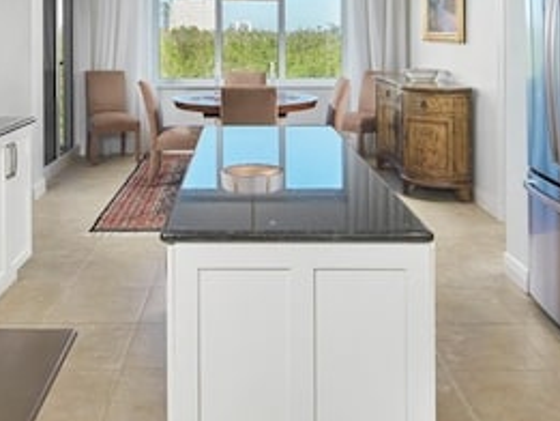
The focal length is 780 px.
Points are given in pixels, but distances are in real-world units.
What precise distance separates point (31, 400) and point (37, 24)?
418cm

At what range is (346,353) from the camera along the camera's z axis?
1883mm

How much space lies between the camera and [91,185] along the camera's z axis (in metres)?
7.26

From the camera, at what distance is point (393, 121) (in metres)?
7.40

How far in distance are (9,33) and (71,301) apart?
9.61 ft

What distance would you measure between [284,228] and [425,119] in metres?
4.92

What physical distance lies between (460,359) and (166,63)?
259 inches

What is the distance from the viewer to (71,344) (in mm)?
3518

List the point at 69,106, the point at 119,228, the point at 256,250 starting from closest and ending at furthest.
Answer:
1. the point at 256,250
2. the point at 119,228
3. the point at 69,106

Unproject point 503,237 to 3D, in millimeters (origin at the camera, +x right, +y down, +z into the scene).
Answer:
(1523, 173, 5408)

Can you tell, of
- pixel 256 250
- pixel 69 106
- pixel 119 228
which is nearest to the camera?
pixel 256 250

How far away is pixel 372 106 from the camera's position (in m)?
8.58

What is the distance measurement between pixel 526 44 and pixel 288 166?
74.9 inches

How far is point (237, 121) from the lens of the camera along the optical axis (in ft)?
20.7

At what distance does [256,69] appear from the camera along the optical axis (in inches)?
362

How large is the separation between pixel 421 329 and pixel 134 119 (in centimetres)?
700

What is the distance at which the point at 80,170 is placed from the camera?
26.5 ft

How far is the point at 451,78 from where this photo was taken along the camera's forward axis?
23.5 feet

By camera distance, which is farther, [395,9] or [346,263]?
[395,9]

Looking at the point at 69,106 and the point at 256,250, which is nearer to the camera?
the point at 256,250

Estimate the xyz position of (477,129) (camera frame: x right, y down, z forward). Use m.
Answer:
(1.64, -0.68, 6.50)

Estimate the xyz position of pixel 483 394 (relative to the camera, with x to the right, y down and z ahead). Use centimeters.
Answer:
(77, 69, 305)
